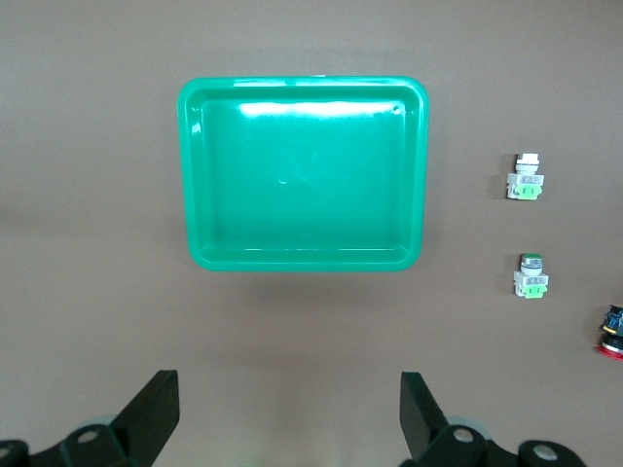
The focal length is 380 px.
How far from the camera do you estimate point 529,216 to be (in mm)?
553

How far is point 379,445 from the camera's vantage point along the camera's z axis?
65.3 centimetres

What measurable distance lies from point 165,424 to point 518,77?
0.573m

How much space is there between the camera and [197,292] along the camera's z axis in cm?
59.0

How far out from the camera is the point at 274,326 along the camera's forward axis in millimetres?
601

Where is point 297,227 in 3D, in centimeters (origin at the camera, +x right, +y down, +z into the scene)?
(-2.5, -1.6, 56.2)

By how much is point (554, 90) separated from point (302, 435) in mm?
661

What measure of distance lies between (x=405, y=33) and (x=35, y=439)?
35.15 inches

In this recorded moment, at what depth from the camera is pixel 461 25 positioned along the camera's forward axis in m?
0.493

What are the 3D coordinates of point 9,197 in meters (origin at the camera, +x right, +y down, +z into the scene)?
(-0.456, -0.061, 0.558)

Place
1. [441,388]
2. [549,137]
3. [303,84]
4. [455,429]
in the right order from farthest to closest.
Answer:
[441,388] > [549,137] > [303,84] > [455,429]

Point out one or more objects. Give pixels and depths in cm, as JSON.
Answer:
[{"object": "green tray", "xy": [301, 83], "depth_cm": 48.9}]

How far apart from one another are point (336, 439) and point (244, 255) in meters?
0.364

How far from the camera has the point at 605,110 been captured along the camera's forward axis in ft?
1.691

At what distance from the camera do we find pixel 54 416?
650 mm

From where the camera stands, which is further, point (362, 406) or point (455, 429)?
point (362, 406)

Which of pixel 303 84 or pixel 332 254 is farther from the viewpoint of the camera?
pixel 332 254

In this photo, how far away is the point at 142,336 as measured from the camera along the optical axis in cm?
61.0
